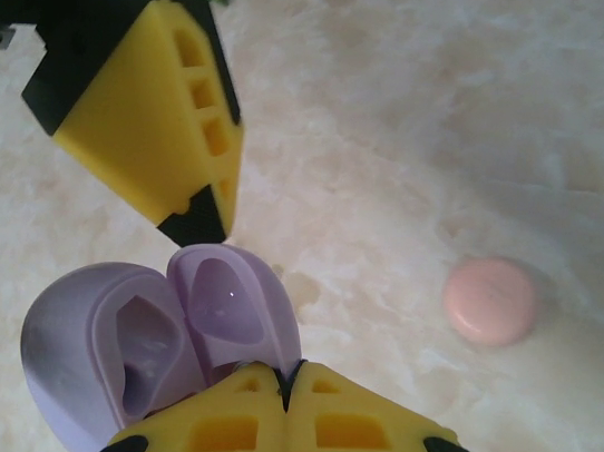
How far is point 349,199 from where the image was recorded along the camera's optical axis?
0.309m

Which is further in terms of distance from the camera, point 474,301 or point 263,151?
point 263,151

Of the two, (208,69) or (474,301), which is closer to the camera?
(208,69)

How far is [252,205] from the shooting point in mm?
326

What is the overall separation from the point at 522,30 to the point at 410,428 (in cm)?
35.4

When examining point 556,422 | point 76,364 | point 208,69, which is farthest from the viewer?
point 556,422

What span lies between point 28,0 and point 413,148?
0.256 metres

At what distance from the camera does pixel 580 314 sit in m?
0.246

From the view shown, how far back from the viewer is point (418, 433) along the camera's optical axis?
64 mm

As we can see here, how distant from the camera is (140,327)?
8.5 centimetres

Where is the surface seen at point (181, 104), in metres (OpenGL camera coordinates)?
(-0.031, 0.031, -0.110)

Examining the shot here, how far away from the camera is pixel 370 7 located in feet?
1.249

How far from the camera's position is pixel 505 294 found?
0.788 feet

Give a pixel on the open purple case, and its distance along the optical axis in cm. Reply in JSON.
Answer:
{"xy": [152, 342], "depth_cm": 8.8}

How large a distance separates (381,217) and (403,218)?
15mm

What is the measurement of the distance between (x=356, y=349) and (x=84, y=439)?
203 mm

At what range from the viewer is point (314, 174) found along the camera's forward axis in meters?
0.324

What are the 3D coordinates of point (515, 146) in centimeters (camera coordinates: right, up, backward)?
(14.2, 5.3, -29.6)
